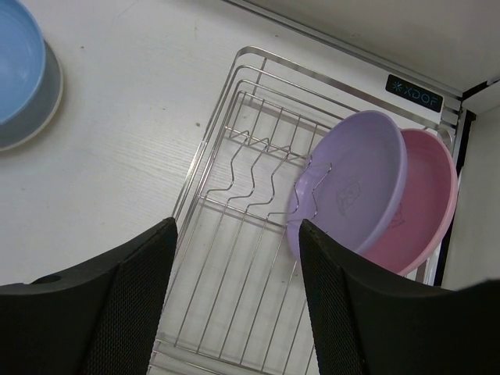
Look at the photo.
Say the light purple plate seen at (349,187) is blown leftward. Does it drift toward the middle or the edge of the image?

the middle

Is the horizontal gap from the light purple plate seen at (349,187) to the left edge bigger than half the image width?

yes

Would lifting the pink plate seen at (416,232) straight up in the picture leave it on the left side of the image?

no

